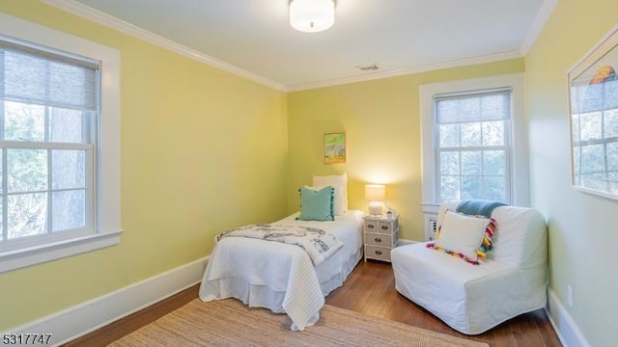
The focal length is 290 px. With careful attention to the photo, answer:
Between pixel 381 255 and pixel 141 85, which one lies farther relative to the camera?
pixel 381 255

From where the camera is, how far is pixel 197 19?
2.39 m

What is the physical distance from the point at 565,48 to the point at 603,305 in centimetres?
155

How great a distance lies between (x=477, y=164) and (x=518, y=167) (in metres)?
0.40

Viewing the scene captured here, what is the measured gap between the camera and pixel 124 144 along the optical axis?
2463 millimetres

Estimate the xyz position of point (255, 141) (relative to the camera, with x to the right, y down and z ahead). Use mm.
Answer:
(-736, -444, 3979)

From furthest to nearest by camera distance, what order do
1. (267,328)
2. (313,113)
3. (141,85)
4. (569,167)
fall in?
(313,113) → (141,85) → (267,328) → (569,167)

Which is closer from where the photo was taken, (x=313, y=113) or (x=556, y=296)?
(x=556, y=296)

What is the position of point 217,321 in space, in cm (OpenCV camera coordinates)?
(-72, 117, 229)

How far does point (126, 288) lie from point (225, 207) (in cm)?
129

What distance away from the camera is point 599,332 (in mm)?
1515

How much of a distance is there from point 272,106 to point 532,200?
3435mm

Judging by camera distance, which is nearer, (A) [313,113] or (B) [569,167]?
(B) [569,167]

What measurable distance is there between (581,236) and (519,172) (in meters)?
1.66

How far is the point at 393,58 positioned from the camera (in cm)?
333

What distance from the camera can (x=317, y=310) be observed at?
2.29 m

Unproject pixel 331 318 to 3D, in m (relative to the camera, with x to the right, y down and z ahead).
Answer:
(0.18, 1.16, 2.32)

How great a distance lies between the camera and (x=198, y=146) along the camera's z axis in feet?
10.3

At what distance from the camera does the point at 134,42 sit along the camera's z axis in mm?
2549

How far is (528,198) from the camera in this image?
10.3 feet

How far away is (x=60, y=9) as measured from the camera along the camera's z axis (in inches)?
81.8

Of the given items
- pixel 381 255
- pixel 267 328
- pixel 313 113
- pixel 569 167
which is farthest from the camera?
pixel 313 113

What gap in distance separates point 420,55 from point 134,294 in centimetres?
371
